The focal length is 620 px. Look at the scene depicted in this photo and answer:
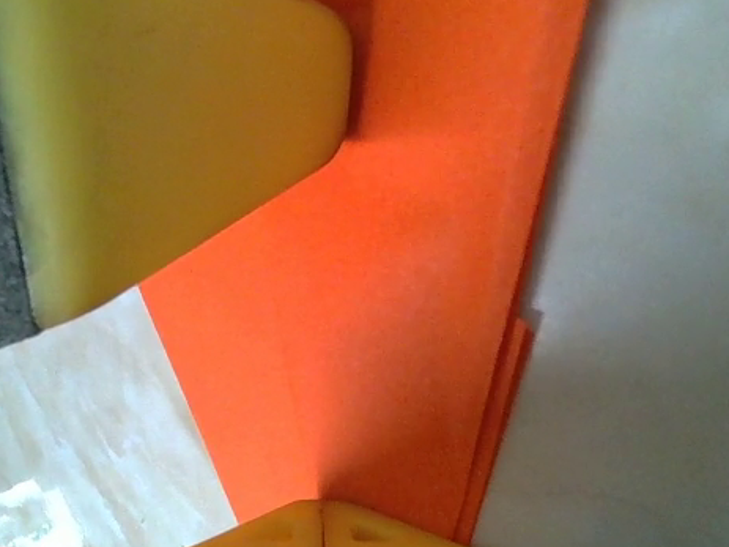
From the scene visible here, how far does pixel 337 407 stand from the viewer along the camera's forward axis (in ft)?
0.280

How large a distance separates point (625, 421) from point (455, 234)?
0.082 ft

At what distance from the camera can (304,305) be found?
0.280 feet

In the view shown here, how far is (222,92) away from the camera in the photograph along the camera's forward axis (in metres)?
0.055

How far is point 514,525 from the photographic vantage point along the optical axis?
2.80 inches

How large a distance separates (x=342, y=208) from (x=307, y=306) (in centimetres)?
1.6

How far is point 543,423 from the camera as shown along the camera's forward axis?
6.6cm

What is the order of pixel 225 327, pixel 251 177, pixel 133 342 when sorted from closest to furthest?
pixel 251 177 < pixel 225 327 < pixel 133 342

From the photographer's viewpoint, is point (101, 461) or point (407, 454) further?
point (101, 461)

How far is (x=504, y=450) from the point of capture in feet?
0.230

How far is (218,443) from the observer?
0.109 m

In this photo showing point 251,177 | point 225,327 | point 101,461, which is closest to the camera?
point 251,177

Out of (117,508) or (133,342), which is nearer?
(133,342)

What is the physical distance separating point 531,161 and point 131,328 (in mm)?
90

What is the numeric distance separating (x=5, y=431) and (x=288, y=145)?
184 millimetres

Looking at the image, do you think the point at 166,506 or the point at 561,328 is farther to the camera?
the point at 166,506

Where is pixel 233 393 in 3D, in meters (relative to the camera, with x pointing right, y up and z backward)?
(-0.022, -0.020, -0.102)

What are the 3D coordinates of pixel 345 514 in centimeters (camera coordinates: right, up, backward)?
(-0.3, -3.3, -8.3)

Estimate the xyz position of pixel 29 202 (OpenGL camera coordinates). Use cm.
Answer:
(-2.6, 0.6, -4.7)

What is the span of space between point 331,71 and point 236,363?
52 mm

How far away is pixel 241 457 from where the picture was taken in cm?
10.4

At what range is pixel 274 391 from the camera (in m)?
0.094
